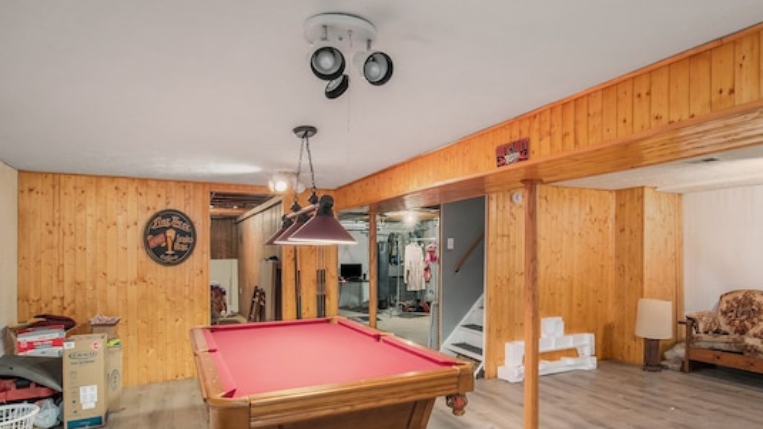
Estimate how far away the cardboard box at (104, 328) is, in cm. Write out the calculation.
Edges: (89, 322), (119, 322)
Real span ≈ 32.8 cm
Apparent span = 119 − 89 = 30 px
Focal length ≈ 480 px
Depth = focal length × real span / apparent span = 480 × 32.8 / 30 = 524.8 cm
